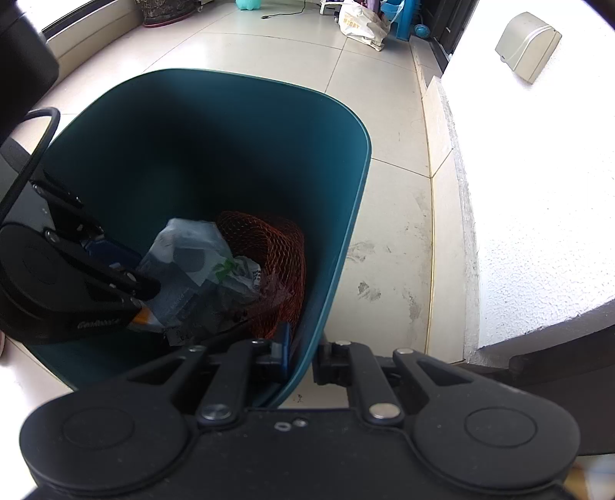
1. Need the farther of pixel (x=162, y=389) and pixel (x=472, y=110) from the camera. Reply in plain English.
Probably pixel (x=472, y=110).
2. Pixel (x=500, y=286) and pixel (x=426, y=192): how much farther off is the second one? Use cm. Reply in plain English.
Just about 22.5 centimetres.
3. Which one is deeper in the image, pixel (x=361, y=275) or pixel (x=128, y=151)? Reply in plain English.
Pixel (x=361, y=275) is the farther one.
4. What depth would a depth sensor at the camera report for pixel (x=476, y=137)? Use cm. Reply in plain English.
43.2 centimetres, roughly.
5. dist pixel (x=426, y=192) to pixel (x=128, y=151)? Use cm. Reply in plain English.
They're about 54.4 centimetres apart.
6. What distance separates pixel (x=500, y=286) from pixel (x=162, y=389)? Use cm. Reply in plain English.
Roughly 40.2 centimetres in a straight line.
